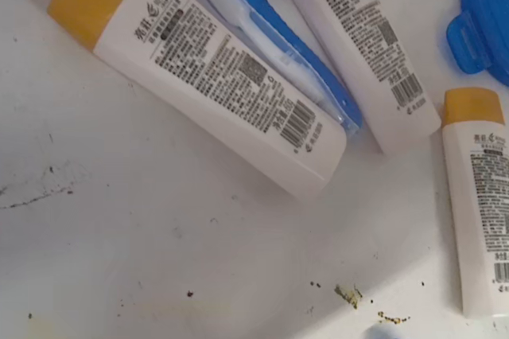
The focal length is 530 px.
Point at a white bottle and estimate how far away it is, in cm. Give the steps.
Pixel: (120, 5)
Edges: (175, 107), (228, 33)
Span in pixels = √((228 - 175)² + (107 - 33)²) = 91 px
True span ≈ 3.6 cm
Depth = focal length · true span / span in pixels = 530 · 3.6 / 91 = 21.0 cm
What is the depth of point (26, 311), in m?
0.19
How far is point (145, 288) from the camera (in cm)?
21.0
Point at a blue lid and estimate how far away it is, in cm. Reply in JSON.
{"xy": [502, 34], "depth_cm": 33.3}
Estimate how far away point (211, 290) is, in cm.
22.5
